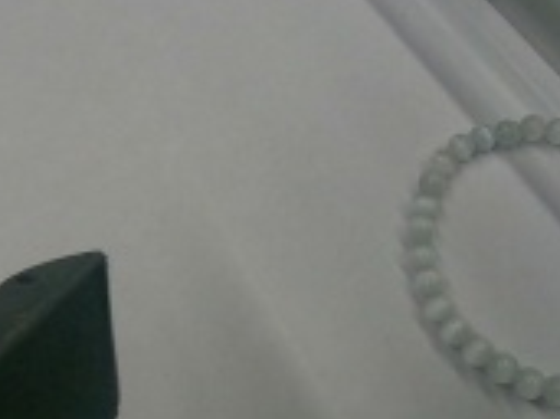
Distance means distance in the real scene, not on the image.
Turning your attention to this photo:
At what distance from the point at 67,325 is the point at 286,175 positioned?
8.0 cm

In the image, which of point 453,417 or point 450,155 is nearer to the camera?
point 453,417

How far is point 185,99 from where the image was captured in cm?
16.9

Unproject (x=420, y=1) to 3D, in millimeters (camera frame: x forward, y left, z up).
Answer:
(176, -35, 52)

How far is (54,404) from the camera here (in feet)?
0.27

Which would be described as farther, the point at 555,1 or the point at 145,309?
the point at 555,1

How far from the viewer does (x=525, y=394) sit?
12.9 cm

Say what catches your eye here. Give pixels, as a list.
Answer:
- bracelet (420,256)

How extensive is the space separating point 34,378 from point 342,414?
7.0 centimetres

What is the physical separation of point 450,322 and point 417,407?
0.058 feet

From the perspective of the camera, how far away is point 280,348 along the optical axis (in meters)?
0.14

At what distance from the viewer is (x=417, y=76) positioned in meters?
0.17

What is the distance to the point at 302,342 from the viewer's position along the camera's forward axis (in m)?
0.14

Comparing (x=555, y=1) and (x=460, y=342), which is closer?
(x=460, y=342)

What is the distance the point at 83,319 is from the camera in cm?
8.9

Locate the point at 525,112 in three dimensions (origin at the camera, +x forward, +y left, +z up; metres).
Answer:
(0.159, -0.056, 0.022)

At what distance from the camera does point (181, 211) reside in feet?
0.51
